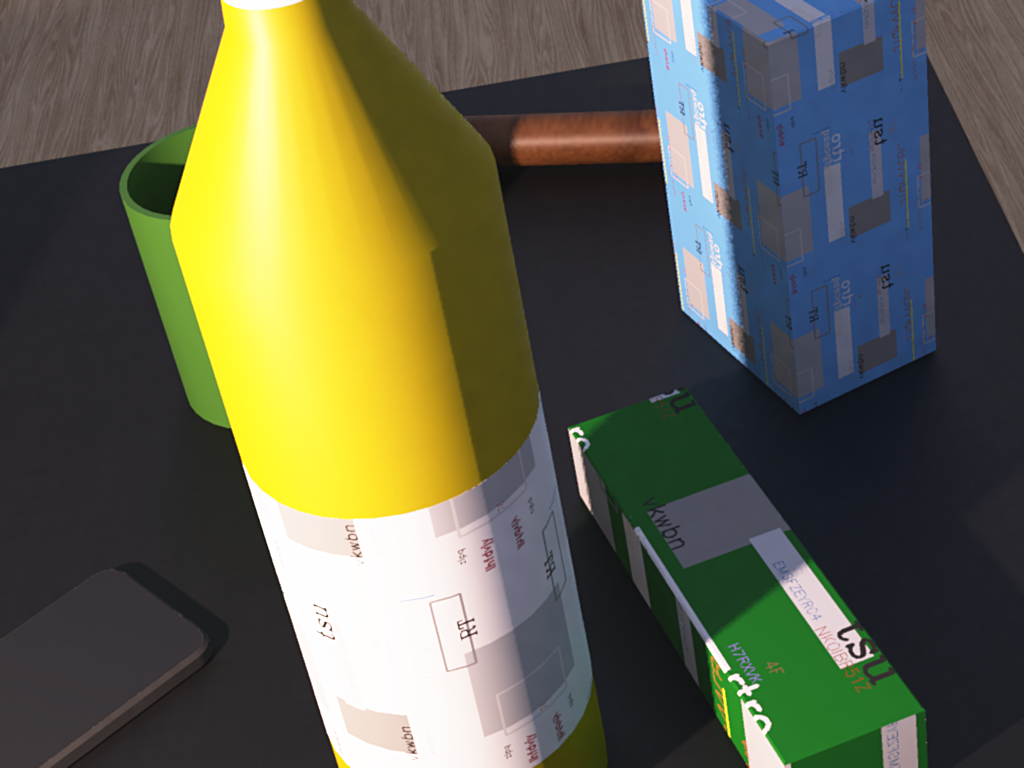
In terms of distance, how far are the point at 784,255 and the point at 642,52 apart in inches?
61.43

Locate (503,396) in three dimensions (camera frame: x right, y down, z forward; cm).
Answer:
(-0.2, 0.3, 53.9)

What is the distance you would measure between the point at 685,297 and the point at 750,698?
0.26 metres

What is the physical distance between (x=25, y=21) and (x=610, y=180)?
71.47 inches

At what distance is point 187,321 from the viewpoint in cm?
80.7

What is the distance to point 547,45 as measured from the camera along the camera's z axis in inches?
91.05

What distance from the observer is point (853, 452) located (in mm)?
765

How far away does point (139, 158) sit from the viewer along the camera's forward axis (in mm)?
815

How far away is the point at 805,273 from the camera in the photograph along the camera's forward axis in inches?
29.47

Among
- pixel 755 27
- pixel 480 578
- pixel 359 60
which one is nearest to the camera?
pixel 359 60

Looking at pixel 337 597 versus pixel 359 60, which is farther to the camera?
pixel 337 597

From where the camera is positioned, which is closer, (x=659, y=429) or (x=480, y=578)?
(x=480, y=578)

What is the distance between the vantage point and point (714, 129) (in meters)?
0.75

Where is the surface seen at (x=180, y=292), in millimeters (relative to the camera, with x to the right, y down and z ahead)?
(-133, -37, 797)

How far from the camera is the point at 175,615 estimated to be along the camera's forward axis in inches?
29.14

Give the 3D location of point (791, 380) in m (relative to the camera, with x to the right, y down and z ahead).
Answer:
(0.110, -0.001, 0.780)

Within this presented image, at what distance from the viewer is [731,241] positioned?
0.78 meters

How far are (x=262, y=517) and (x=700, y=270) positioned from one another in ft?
0.99

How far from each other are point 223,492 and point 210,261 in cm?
31.4

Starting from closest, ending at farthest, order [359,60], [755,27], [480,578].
[359,60] → [480,578] → [755,27]

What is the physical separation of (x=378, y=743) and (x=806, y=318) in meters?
0.26

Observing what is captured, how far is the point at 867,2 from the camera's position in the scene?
69.7cm
